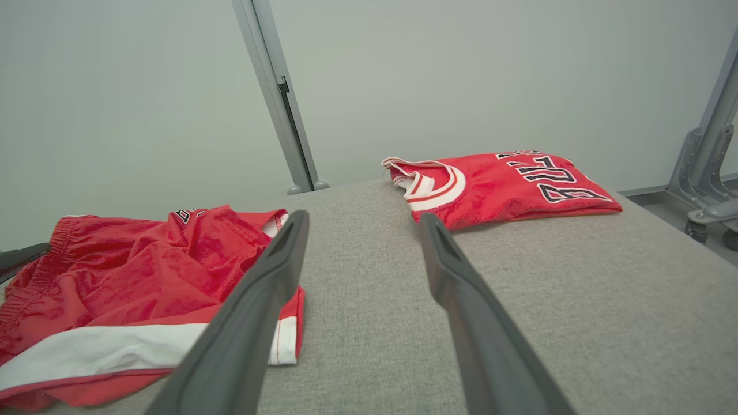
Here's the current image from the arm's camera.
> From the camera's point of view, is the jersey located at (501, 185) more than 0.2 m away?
Yes
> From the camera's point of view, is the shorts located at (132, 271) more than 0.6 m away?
No
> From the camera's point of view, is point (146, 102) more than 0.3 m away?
Yes
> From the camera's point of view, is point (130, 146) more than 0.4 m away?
Yes
